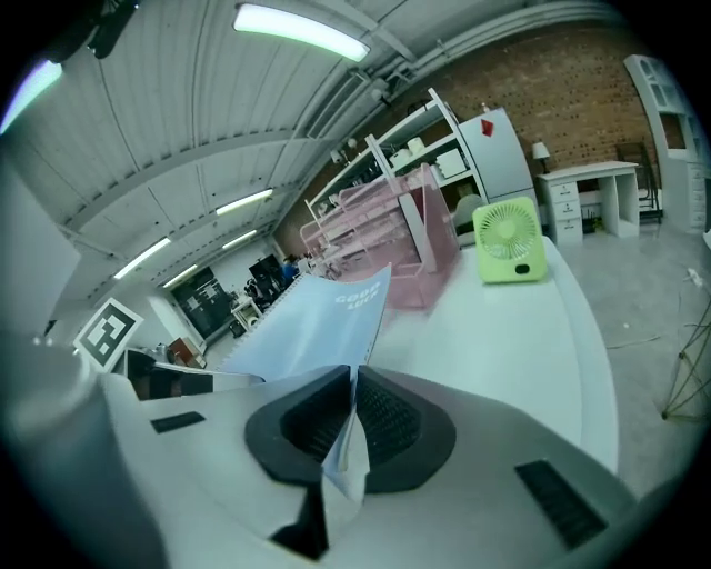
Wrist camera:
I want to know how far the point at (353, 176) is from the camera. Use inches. 106.1
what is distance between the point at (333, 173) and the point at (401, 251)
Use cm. 362.5
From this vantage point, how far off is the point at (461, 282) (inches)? 13.3
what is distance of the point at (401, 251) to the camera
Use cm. 42.3
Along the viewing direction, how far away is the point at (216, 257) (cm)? 488.0
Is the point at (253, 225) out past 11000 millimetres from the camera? No
